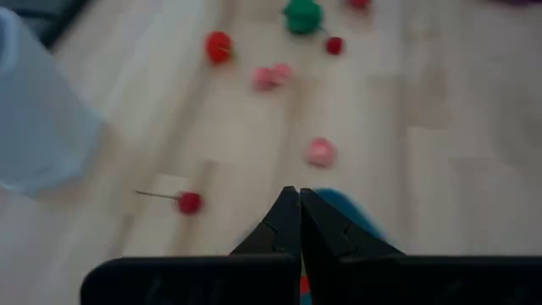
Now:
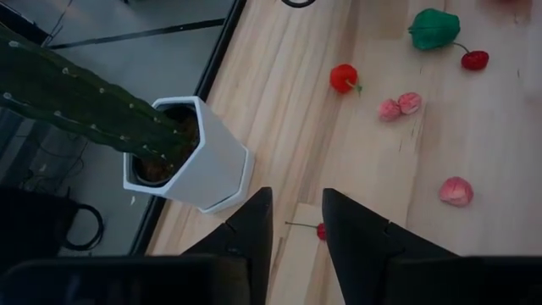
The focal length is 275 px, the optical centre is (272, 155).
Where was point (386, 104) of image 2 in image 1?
[260, 71]
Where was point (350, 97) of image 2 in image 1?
[225, 66]
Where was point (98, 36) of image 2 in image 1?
out of view
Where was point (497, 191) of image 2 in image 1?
[354, 150]
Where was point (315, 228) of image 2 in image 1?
[175, 200]
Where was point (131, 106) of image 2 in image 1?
out of view
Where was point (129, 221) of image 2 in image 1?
out of view
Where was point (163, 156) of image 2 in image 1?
out of view
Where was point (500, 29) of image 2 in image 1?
[353, 25]
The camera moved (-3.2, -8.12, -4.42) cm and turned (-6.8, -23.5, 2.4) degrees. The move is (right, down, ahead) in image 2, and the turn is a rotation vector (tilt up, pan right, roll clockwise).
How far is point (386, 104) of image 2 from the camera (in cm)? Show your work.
In image 1: (260, 71)
Lens distortion: small
Corrected for the turn = (260, 71) rotated by (6.8, 23.5, -2.4) degrees = (375, 24)
Parallax in y = 24 - 104 = -80 px
Pixels from centre = 24 - 155 = -131 px
Depth = (focal length * move down - pixels from centre * move ahead) / parallax = (275 * (-8.12) - (-131) * (-4.42)) / (-80) = (-2233 - 579.02) / (-80) = -2812.02 / (-80) = 35.2 cm
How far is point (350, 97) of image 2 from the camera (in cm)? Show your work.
In image 1: (225, 66)
Lens distortion: small
Corrected for the turn = (225, 66) rotated by (6.8, 23.5, -2.4) degrees = (335, 26)
Parallax in y = 26 - 97 = -71 px
Pixels from centre = 26 - 155 = -129 px
Depth = (focal length * move down - pixels from centre * move ahead) / parallax = (275 * (-8.12) - (-129) * (-4.42)) / (-71) = (-2233 - 570.18) / (-71) = -2803.18 / (-71) = 39.5 cm
